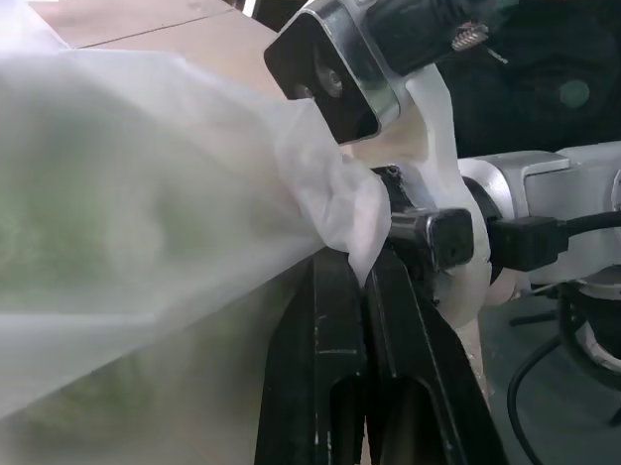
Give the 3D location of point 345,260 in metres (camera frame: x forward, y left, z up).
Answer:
(0.082, -0.007, -0.006)

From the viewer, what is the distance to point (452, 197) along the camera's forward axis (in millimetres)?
110

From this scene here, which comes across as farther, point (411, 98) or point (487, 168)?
point (487, 168)

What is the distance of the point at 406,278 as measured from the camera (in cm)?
7.4

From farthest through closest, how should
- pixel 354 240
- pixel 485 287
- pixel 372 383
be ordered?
1. pixel 485 287
2. pixel 354 240
3. pixel 372 383

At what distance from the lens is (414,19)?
0.087m

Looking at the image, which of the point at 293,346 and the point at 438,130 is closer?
the point at 293,346

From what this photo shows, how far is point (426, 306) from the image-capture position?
0.067 meters

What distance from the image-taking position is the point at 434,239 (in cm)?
8.7

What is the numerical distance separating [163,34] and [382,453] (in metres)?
0.406

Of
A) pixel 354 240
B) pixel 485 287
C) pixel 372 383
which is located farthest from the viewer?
pixel 485 287

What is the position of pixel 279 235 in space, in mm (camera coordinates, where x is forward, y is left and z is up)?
(96, 8, -1)

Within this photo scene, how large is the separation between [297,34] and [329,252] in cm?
5.6

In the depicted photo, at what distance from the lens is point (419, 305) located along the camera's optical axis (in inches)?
2.64

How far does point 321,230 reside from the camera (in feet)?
0.296

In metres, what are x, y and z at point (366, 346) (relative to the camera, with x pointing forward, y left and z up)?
(0.066, -0.009, -0.019)

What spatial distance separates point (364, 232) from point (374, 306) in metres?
0.021

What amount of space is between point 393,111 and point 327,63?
0.068 feet

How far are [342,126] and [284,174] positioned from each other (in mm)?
23

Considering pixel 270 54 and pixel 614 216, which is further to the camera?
pixel 614 216

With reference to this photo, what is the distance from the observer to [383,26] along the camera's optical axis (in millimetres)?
92

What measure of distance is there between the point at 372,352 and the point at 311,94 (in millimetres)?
70

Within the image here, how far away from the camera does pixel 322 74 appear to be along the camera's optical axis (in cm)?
10.0
